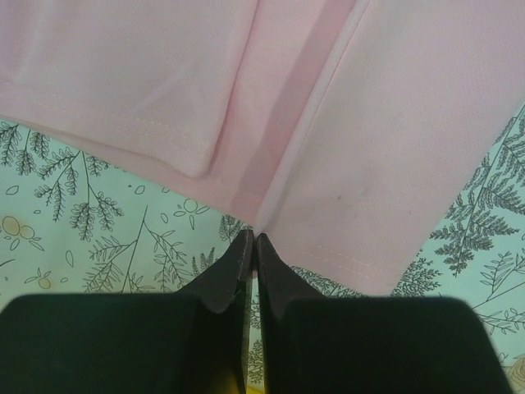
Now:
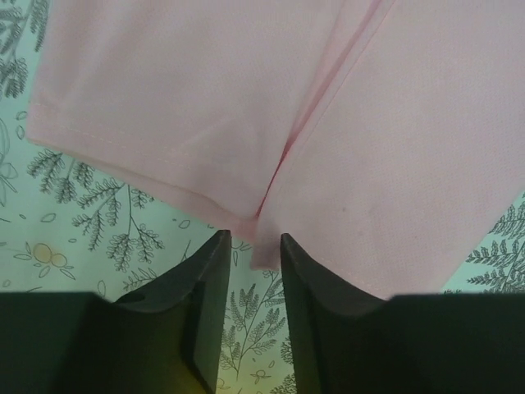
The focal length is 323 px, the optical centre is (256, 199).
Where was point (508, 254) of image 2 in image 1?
[464, 205]
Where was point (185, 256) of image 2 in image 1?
[144, 222]
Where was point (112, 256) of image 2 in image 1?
[76, 225]
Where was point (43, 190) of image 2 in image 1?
[5, 162]
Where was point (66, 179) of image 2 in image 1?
[24, 150]
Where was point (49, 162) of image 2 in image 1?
[7, 134]
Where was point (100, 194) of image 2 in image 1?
[57, 164]
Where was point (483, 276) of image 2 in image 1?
[441, 230]
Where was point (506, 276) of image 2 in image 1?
[465, 229]
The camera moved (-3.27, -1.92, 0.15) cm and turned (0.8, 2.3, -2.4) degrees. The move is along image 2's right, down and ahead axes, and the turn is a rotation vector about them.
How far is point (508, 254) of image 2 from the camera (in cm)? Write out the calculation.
Match in image 1: (464, 205)
Lens distortion: small
Corrected for the turn = (464, 205) rotated by (-0.8, -2.3, 2.4) degrees = (446, 218)
Parallax in x = 446 − 508 = -62 px
Pixels from centre = 446 − 256 = 190 px
Depth = (focal length × move right − pixels from centre × move ahead) / parallax = (323 × (-3.27) − 190 × 0.15) / (-62) = (-1056.21 − 28.5) / (-62) = -1084.71 / (-62) = 17.5 cm
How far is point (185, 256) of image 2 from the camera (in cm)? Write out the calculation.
Match in image 1: (144, 222)
Lens distortion: small
Corrected for the turn = (144, 222) rotated by (-0.8, -2.3, 2.4) degrees = (128, 222)
Parallax in x = 128 − 185 = -57 px
Pixels from centre = 128 − 256 = -128 px
Depth = (focal length × move right − pixels from centre × move ahead) / parallax = (323 × (-3.27) − (-128) × 0.15) / (-57) = (-1056.21 − (-19.2)) / (-57) = -1037.01 / (-57) = 18.2 cm
